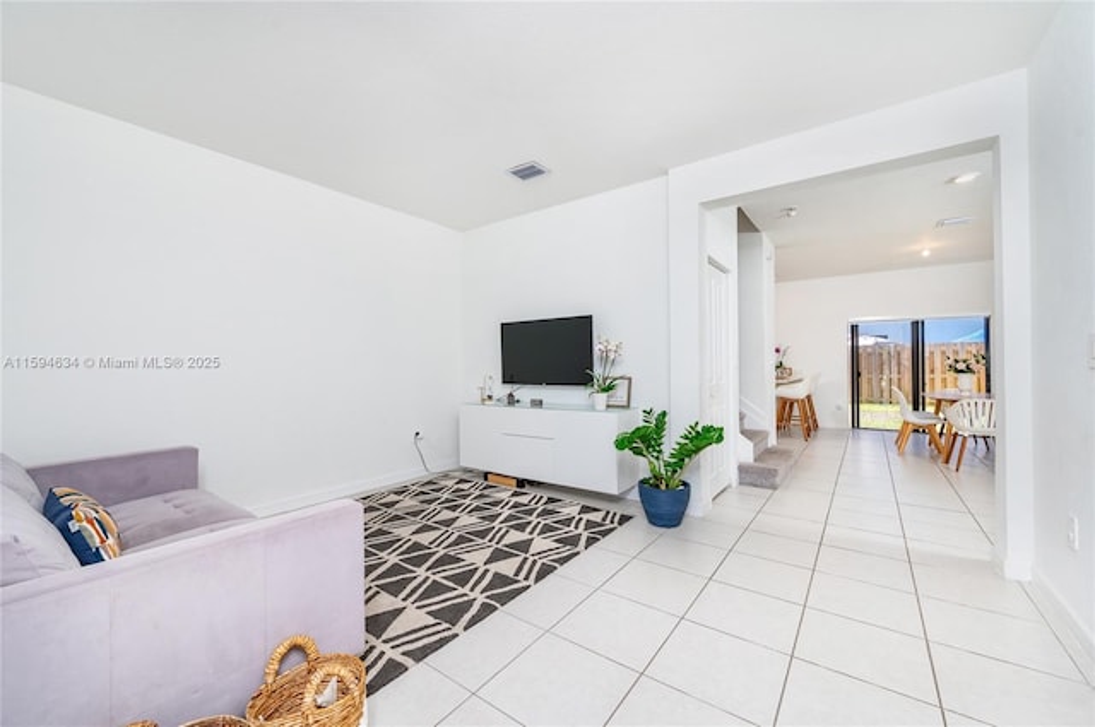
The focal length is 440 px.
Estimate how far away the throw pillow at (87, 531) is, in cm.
144.7
